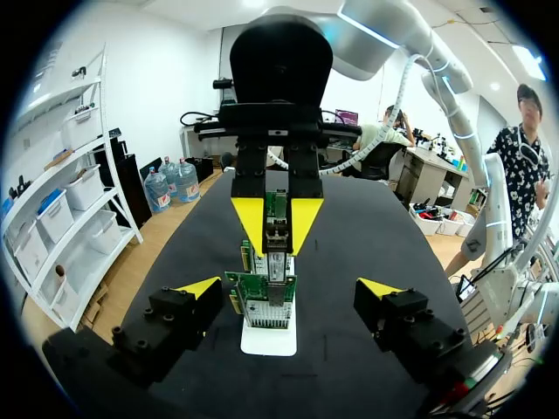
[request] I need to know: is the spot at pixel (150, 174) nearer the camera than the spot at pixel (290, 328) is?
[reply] no
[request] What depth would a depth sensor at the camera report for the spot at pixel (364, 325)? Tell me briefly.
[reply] Measured from the camera, the spot at pixel (364, 325) is 244 millimetres away.
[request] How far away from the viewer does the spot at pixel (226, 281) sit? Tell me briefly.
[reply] The depth of the spot at pixel (226, 281) is 306 millimetres.
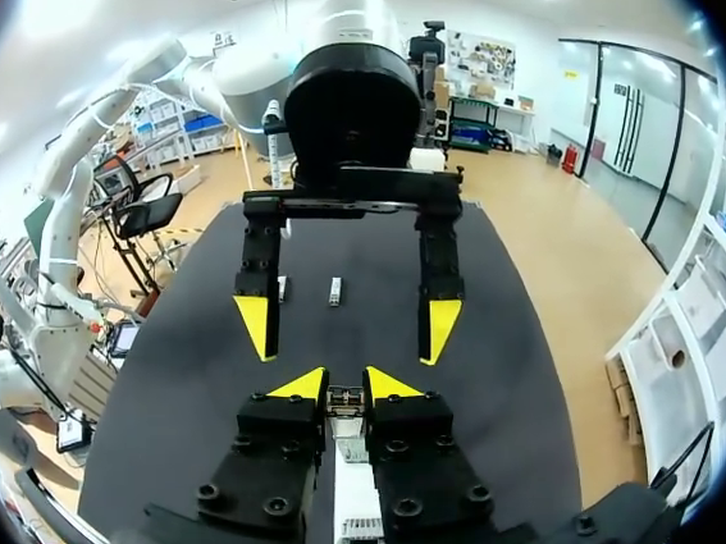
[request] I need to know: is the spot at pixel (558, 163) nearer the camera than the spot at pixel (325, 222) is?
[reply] no
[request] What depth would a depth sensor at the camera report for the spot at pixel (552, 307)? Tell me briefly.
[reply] Measured from the camera, the spot at pixel (552, 307) is 1299 millimetres away.
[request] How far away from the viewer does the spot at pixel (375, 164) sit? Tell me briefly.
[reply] The depth of the spot at pixel (375, 164) is 149 millimetres.
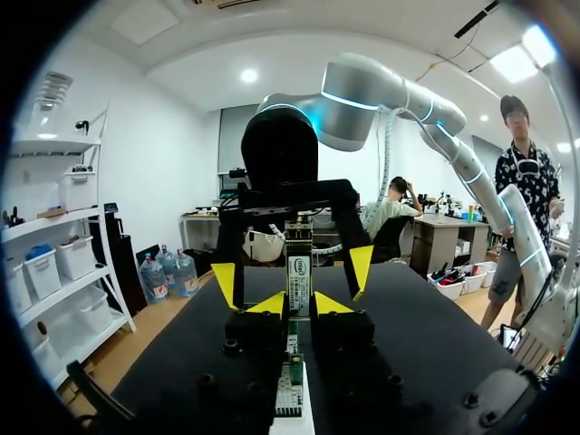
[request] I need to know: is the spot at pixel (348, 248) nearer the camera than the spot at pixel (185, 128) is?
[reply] yes
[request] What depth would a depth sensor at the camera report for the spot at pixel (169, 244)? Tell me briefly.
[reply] Measured from the camera, the spot at pixel (169, 244) is 2171 millimetres away.
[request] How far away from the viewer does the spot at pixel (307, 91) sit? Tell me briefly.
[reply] The depth of the spot at pixel (307, 91) is 2329 millimetres.
